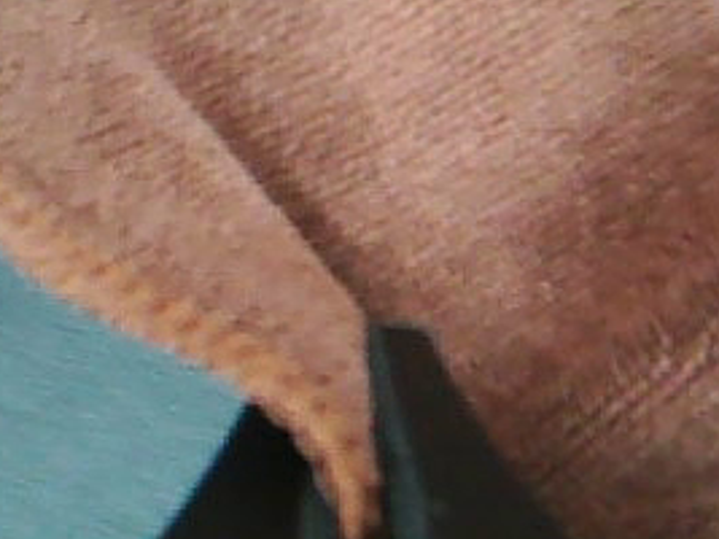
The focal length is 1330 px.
> What's the distance between the surface at (x=693, y=57) and the surface at (x=281, y=529)?
1: 106mm
2: 451mm
3: 219mm
4: 52mm
1
> Say which is nearer to the lens: the surface at (x=36, y=349) or the surface at (x=434, y=90).
1: the surface at (x=434, y=90)
2: the surface at (x=36, y=349)
1
> Depth to the surface at (x=281, y=529), please.
1: 87mm
2: 56mm
1
> The surface at (x=693, y=57) or the surface at (x=405, y=502), farther from camera?
1: the surface at (x=405, y=502)
2: the surface at (x=693, y=57)
2
> Compute the depth of the surface at (x=157, y=373) in camera coordinates.
1: 385mm
2: 223mm
3: 128mm
4: 668mm
2
> Find the distance between the surface at (x=677, y=84) and the camera.
1: 97mm
2: 171mm
2
> How far apart, point to point, are the surface at (x=36, y=349) and the surface at (x=405, y=502)?
1: 28mm
2: 137mm
3: 48mm
4: 81mm
2
